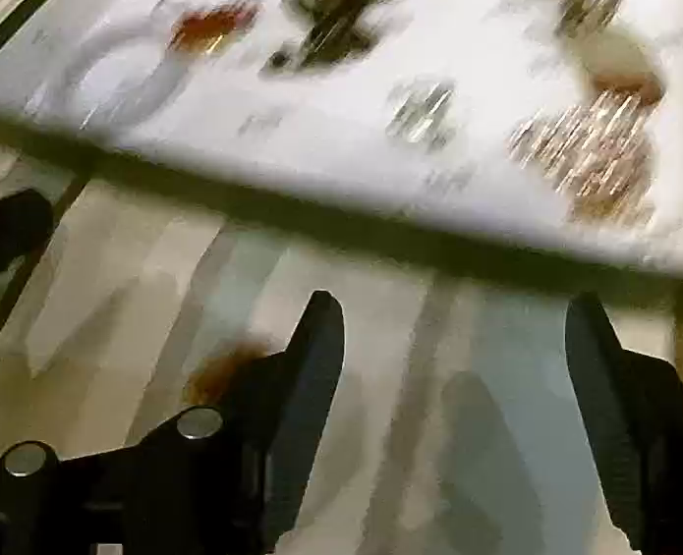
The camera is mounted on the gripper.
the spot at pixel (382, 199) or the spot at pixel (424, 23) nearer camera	spot at pixel (382, 199)
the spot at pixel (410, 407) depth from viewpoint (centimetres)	16.6
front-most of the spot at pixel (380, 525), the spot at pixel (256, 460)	spot at pixel (256, 460)
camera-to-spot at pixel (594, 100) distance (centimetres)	20.9
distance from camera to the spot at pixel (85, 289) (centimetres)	20.2
